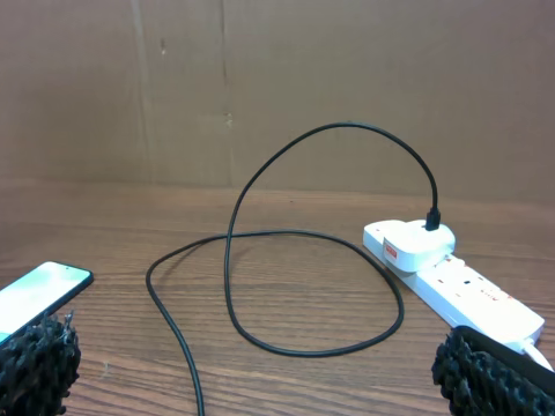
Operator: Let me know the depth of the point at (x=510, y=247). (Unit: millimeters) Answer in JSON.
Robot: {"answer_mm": 469}
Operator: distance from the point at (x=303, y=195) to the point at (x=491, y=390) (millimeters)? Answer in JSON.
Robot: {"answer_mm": 537}
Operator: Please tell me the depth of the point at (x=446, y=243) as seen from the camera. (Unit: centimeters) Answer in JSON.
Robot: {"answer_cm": 38.5}
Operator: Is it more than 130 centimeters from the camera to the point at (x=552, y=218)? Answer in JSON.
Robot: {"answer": false}
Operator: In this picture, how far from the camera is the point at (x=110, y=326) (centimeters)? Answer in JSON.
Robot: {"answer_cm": 35.3}
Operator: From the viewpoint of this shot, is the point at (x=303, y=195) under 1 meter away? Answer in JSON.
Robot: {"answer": true}
